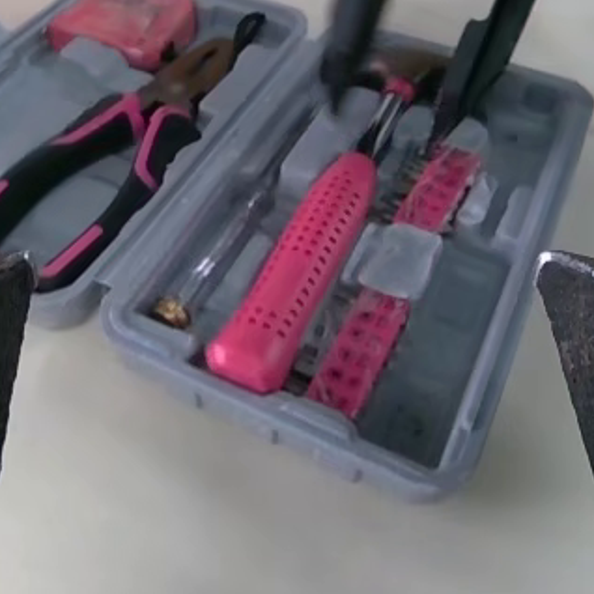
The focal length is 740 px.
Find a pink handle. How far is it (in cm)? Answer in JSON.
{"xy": [253, 352], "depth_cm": 22.1}
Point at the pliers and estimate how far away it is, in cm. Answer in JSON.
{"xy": [154, 118], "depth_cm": 29.7}
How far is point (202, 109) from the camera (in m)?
0.308
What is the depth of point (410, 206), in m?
0.264
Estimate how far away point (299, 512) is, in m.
0.208
